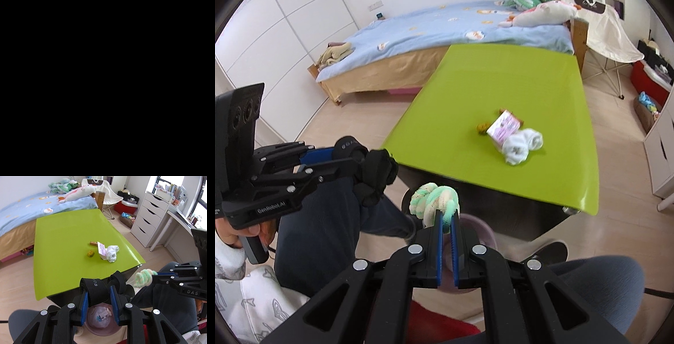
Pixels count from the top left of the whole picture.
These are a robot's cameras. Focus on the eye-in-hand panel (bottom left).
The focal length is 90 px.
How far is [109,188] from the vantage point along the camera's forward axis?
1.273m

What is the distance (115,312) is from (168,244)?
1668mm

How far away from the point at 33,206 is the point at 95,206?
2.250ft

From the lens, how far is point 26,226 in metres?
0.481

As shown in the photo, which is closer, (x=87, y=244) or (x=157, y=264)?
(x=87, y=244)

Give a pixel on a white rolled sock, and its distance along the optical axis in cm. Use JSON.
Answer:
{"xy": [112, 253], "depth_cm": 33.6}

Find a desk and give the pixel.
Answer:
(173, 216)

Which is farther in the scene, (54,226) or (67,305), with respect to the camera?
(54,226)

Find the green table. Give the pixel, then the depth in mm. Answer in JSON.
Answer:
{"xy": [63, 242], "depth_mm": 376}

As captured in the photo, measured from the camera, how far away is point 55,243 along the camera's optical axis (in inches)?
14.34

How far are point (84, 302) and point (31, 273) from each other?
817 millimetres

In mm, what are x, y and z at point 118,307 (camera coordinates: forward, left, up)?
(73, -14, -43)

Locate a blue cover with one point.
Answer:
(17, 213)

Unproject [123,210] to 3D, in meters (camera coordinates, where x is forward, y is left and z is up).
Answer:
(1.590, -0.393, 0.993)

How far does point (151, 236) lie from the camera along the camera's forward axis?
3.271 feet

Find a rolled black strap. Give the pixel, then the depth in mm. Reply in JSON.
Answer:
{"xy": [97, 288], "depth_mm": 108}

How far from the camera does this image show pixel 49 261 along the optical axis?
0.997ft

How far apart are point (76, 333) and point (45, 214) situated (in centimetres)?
82.0

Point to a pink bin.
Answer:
(99,330)

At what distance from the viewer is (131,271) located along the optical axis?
394 millimetres

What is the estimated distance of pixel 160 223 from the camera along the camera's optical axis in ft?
2.710

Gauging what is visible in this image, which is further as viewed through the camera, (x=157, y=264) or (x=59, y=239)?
(x=157, y=264)

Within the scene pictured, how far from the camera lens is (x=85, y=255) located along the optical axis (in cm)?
35.3
